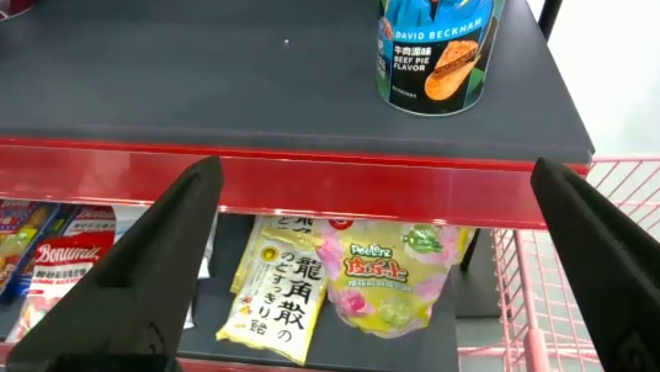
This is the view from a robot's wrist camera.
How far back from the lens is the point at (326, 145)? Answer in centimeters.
Looks like 22.7 centimeters.

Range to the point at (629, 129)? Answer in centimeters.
About 157.7 centimeters.

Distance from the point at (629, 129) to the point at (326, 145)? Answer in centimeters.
~182.0 centimeters

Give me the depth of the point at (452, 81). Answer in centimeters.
The point at (452, 81) sits about 21.6 centimeters away.

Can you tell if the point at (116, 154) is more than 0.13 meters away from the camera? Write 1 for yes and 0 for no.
1

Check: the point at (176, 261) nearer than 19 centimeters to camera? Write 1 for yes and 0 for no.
1

